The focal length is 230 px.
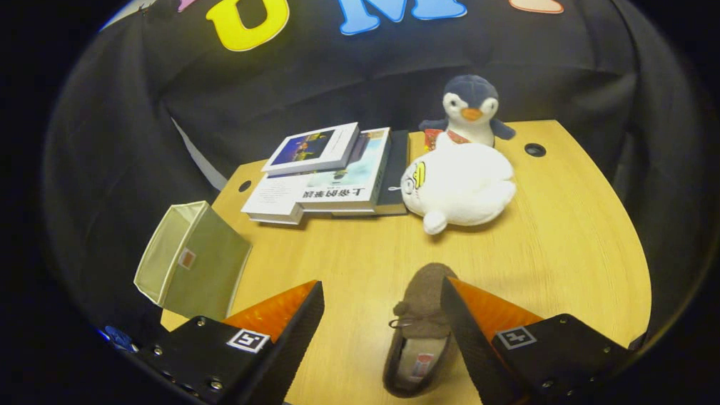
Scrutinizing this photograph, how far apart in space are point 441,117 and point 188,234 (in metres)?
0.71

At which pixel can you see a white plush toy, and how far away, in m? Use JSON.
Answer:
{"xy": [462, 187], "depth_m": 0.316}

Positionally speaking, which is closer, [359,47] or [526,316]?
[526,316]

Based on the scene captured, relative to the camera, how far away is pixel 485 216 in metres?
0.32

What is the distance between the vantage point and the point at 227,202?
0.73m

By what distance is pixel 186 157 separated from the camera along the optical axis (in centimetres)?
89.5

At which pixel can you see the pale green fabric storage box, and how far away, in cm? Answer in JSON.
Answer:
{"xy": [195, 263], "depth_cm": 35.7}

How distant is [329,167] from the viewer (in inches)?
19.73

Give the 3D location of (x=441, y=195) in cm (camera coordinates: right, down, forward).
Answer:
(12.1, -1.1, 33.6)

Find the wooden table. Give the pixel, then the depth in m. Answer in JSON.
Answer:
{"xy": [562, 247], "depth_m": 0.273}

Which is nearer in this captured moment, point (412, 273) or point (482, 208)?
point (482, 208)

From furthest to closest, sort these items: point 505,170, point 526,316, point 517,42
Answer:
point 517,42
point 505,170
point 526,316

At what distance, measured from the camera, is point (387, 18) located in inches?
16.16

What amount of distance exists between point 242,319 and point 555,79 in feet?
2.58

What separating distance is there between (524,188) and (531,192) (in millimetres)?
18

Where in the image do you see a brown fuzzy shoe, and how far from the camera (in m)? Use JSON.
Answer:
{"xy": [419, 326], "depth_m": 0.236}

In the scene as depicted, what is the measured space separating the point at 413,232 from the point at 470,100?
280mm

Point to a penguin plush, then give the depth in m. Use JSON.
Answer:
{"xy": [469, 110], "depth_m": 0.318}

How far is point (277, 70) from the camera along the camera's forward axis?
0.59 m

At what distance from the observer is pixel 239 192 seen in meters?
0.74

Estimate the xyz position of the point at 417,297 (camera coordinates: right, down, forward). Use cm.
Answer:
(6.8, 13.7, 26.3)

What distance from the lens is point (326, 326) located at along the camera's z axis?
333mm
